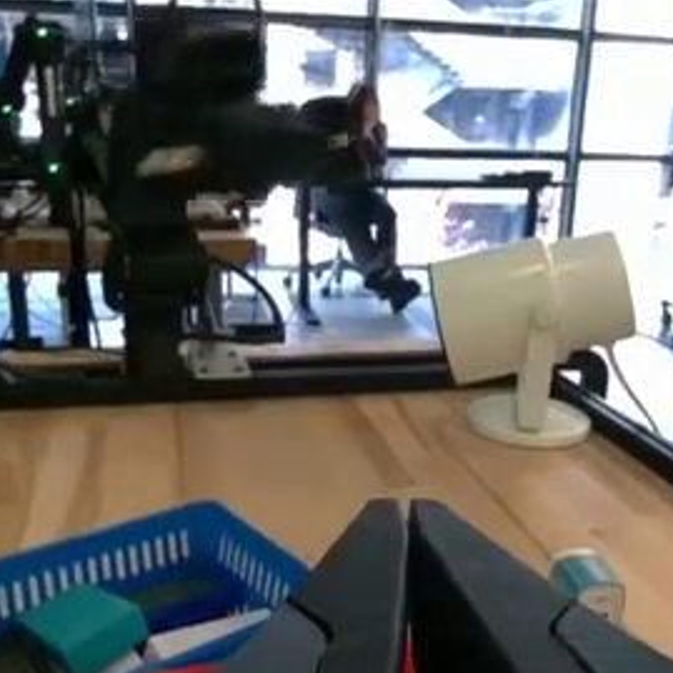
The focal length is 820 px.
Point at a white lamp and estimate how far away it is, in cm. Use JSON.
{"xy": [534, 296], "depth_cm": 62.8}
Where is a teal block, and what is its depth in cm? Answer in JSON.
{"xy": [88, 626], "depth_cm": 33.6}
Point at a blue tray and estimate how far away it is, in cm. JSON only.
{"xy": [193, 539], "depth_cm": 41.9}
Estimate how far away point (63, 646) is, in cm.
32.4
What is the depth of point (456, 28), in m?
4.081
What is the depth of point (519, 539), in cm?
51.6
